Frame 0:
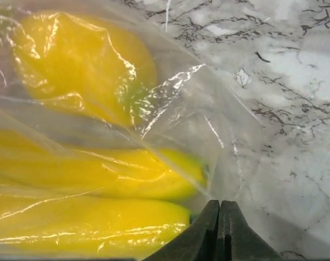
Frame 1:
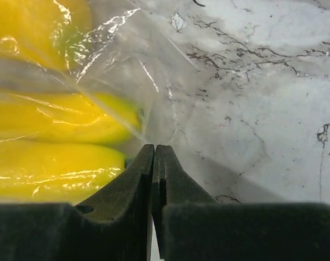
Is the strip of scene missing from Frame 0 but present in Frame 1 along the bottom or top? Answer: bottom
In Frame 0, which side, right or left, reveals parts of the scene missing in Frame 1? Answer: left
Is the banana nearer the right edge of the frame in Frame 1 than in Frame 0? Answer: no
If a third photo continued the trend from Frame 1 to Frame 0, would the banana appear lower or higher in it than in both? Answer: lower
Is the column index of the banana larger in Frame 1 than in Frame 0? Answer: no
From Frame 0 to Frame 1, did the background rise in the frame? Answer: yes
